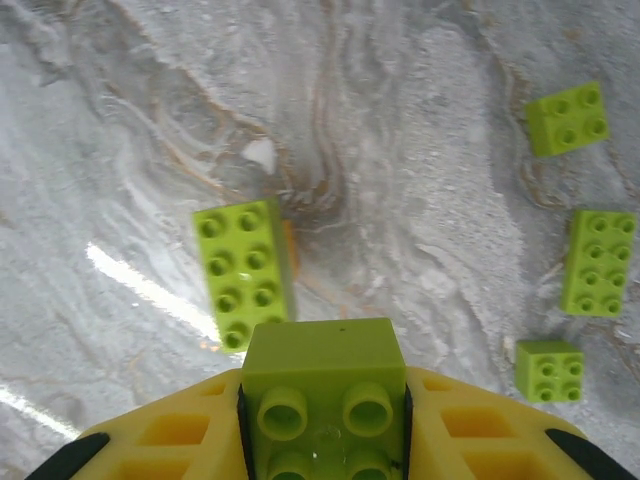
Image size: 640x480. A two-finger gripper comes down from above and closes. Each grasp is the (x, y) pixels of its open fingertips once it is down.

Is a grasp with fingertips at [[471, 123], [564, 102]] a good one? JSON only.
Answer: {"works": false, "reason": "finger_hits_object"}

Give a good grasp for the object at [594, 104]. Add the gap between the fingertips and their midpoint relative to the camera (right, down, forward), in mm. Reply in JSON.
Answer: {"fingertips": [[513, 136], [605, 108]], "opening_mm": 54, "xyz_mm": [136, -68, 222]}

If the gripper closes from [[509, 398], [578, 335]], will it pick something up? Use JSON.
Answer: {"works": true}

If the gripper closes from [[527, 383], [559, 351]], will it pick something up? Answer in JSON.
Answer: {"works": false, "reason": "too_narrow"}

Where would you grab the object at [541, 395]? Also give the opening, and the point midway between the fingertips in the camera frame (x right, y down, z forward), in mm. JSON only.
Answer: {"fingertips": [[500, 368], [584, 365]], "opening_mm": 53, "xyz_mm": [140, 80, 245]}

